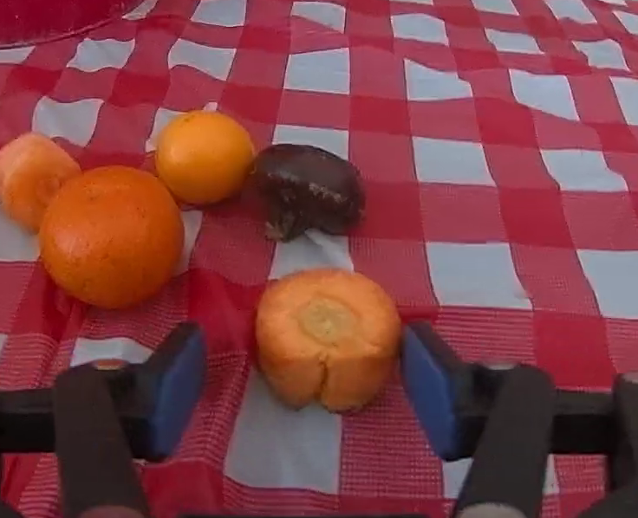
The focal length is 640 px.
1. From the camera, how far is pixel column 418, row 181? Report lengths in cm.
~23.8 centimeters
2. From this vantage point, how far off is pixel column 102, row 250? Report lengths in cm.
~16.2 centimeters
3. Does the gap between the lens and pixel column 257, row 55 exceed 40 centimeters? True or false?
false
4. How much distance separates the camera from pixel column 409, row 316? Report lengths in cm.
~19.0 centimeters
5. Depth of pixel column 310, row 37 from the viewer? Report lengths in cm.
~31.4 centimeters
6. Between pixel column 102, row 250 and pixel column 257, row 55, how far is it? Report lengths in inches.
~6.7 inches
